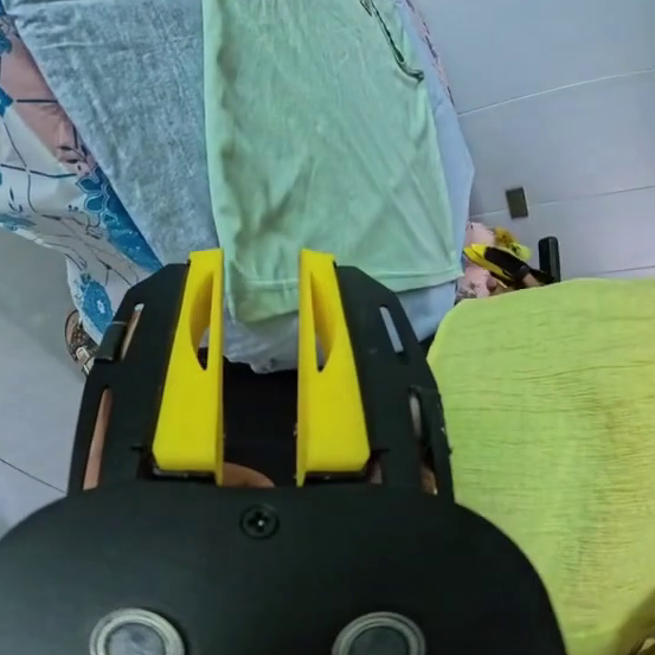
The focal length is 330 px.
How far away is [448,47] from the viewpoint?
1064 millimetres

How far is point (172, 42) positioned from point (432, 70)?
39.66 inches

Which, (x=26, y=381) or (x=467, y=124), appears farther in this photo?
(x=467, y=124)

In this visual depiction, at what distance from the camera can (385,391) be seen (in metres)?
0.083

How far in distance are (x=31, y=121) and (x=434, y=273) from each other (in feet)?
2.051

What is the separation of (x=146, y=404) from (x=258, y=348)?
0.654 ft

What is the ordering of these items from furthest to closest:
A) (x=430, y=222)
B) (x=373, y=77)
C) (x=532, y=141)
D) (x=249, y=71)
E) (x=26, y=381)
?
(x=532, y=141), (x=26, y=381), (x=430, y=222), (x=373, y=77), (x=249, y=71)

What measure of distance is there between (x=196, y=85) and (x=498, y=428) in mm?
399

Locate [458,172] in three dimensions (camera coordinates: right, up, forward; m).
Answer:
(0.403, 0.429, 0.883)

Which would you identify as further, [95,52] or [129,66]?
[129,66]

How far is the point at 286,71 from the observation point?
27.4 centimetres

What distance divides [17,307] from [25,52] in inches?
39.38

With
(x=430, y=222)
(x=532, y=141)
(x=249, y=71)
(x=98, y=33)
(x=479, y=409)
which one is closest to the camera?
(x=98, y=33)

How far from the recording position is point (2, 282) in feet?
2.233

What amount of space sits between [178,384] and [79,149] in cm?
16.7

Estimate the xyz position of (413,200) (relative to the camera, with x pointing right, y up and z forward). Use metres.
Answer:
(0.156, 0.211, 0.546)

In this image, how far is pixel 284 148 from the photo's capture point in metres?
0.274

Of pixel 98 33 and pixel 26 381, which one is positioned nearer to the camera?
pixel 98 33

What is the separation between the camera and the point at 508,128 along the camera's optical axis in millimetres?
1297

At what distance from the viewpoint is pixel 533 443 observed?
0.272 metres

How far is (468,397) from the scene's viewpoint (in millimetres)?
351

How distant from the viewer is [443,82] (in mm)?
970

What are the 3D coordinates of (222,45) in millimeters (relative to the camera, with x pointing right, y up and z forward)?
(-79, 233, 202)
